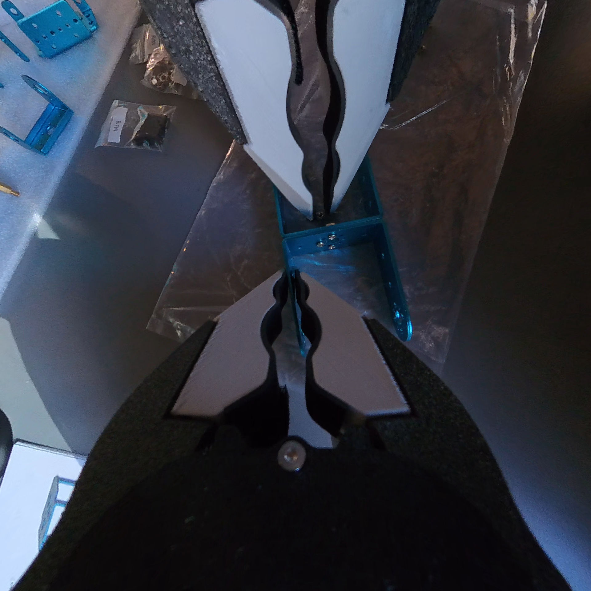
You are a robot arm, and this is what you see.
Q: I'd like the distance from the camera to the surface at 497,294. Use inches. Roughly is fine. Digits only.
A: 6
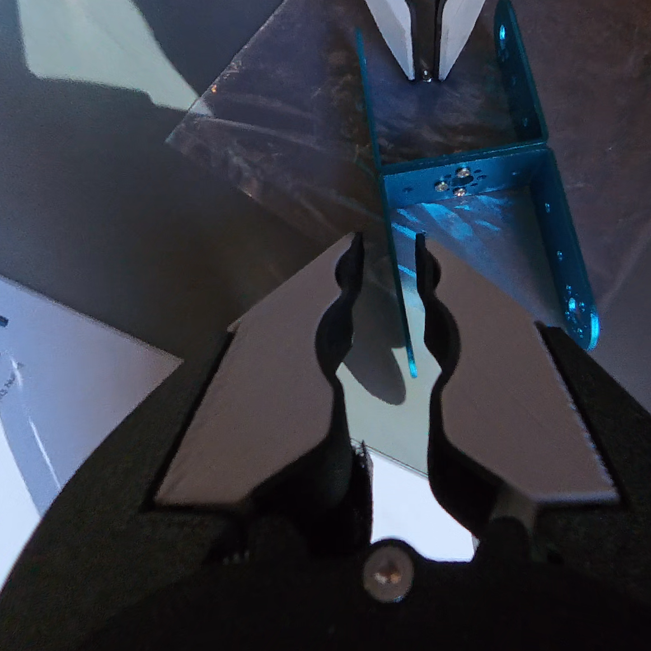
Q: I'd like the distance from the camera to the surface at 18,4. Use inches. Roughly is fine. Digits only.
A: 8
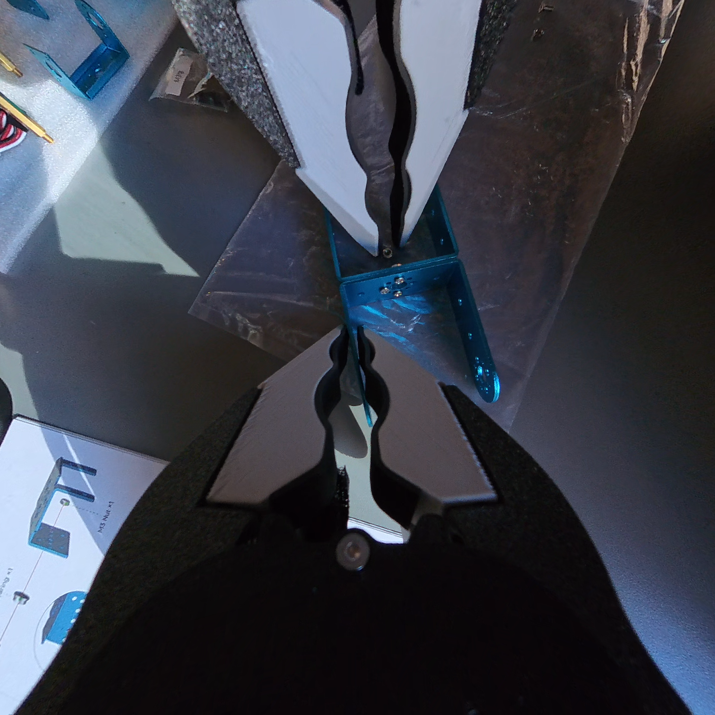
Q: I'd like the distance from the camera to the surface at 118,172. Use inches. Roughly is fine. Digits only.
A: 8
